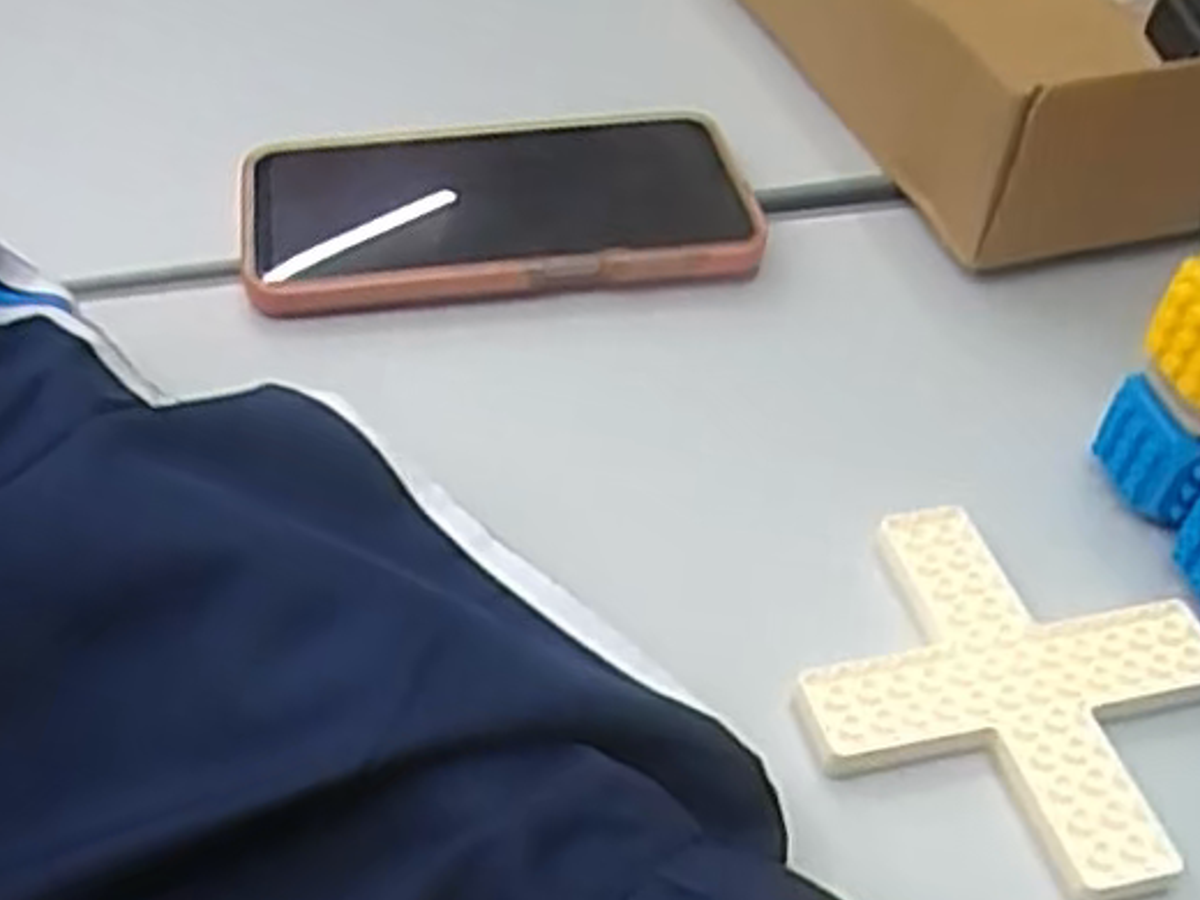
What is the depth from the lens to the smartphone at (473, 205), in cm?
44.3
